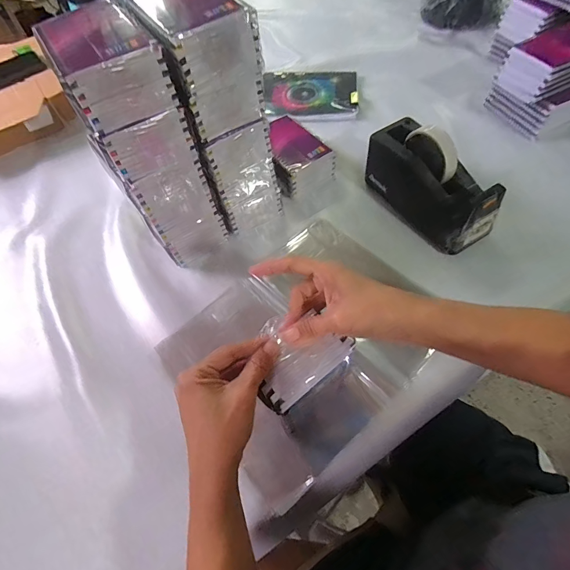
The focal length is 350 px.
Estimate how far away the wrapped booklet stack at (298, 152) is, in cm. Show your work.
Edges: (290, 118), (290, 199)
Real span: about 13.9 cm
Span in pixels = 199 - 118 = 81 px
Depth = focal length * real span / span in pixels = 350 * 13.9 / 81 = 60.1 cm
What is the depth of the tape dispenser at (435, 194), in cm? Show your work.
Edges: (374, 132), (488, 235)
Real span: about 22.5 cm
Span in pixels = sqrt((488 - 374)^2 + (235 - 132)^2) = 154 px
Depth = focal length * real span / span in pixels = 350 * 22.5 / 154 = 51.1 cm
